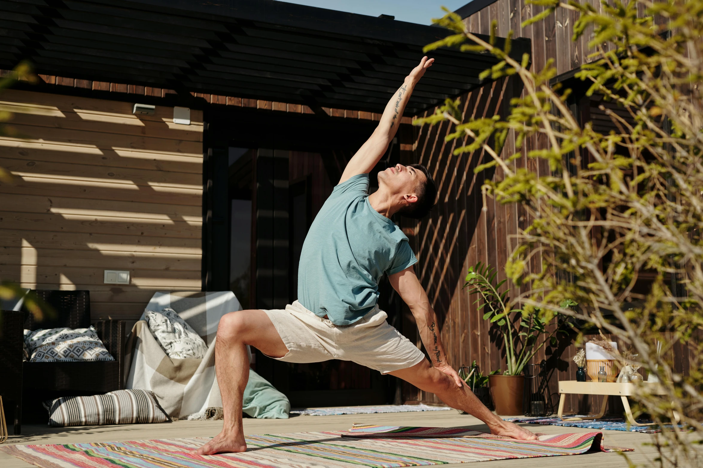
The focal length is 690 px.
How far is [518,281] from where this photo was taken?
1078 millimetres

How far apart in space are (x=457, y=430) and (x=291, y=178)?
3444 mm

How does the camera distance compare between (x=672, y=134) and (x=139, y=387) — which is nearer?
(x=672, y=134)

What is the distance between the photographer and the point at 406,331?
6.48 metres

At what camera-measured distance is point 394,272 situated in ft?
10.3

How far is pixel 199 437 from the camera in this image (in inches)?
136

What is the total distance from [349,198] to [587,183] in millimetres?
2003

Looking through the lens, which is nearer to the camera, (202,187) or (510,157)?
(510,157)

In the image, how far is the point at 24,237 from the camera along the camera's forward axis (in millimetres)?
5312

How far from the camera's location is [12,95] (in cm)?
540

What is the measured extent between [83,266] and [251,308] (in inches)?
57.2

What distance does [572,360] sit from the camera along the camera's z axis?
5016mm

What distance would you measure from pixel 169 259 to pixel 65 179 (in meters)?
1.04

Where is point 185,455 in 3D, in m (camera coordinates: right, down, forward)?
(-0.64, 0.86, 2.67)

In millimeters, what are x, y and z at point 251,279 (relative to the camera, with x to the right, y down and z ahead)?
(-887, 402, 6090)

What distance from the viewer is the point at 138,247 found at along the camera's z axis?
5.69 meters

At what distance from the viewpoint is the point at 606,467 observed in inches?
93.0

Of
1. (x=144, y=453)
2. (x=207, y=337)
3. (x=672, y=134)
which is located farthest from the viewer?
(x=207, y=337)

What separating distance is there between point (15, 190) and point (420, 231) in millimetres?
3544

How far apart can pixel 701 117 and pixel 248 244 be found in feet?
17.5

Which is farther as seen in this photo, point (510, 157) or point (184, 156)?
point (184, 156)

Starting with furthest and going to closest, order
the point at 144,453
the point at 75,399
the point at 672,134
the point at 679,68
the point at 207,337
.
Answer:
the point at 207,337 → the point at 75,399 → the point at 144,453 → the point at 672,134 → the point at 679,68

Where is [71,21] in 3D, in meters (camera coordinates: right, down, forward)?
(-1.86, -1.41, 4.57)
